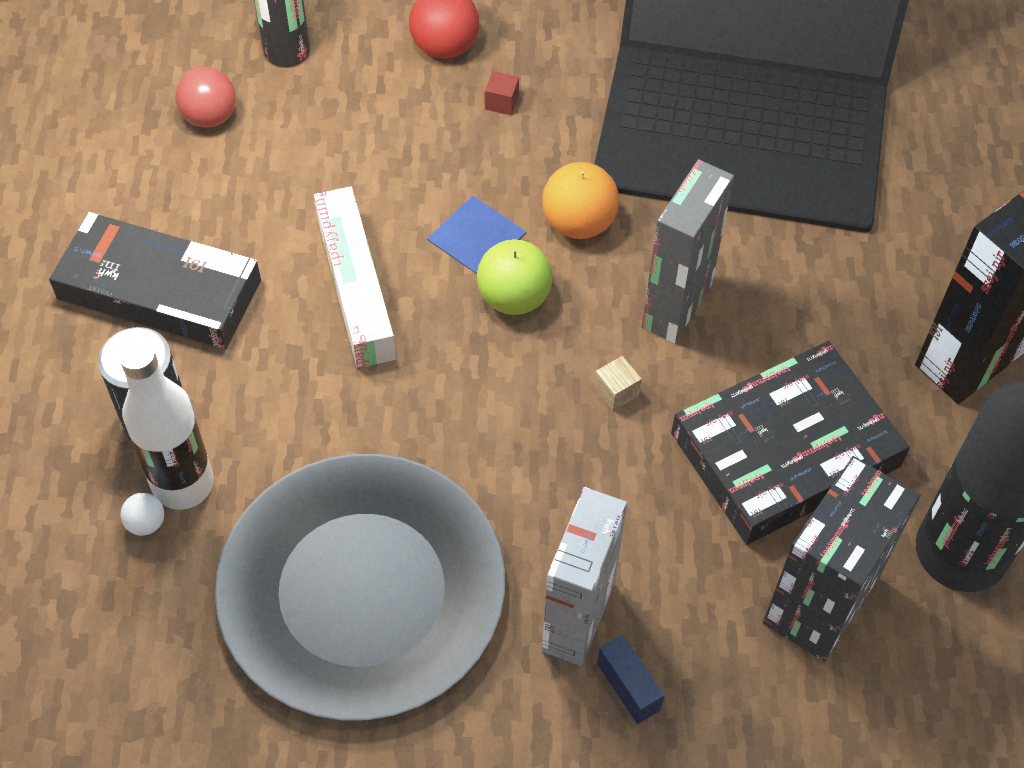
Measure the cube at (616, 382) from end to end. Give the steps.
Real size ≈ 4.2 cm
Endpoints: (607, 365), (628, 401)
Size in the image = √((628 − 607)² + (401 − 365)²) = 42 px
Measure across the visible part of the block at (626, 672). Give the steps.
Real size ≈ 7.2 cm
Endpoints: (607, 643), (653, 713)
Size in the image = √((653 − 607)² + (713 − 643)²) = 84 px
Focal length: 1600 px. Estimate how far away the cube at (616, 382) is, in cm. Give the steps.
Distance = focal length × real size ÷ size in the image = 1600 × 4.2 ÷ 42 = 160.0 cm
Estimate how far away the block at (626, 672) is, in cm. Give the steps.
Distance = focal length × real size ÷ size in the image = 1600 × 7.2 ÷ 84 = 137.1 cm
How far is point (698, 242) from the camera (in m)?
1.494
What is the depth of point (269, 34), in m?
1.762
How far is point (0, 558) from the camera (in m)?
1.491
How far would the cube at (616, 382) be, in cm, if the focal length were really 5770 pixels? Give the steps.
Distance = focal length × real size ÷ size in the image = 5770 × 4.2 ÷ 42 = 577.0 cm
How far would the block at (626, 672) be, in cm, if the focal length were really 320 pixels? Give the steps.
Distance = focal length × real size ÷ size in the image = 320 × 7.2 ÷ 84 = 27.4 cm
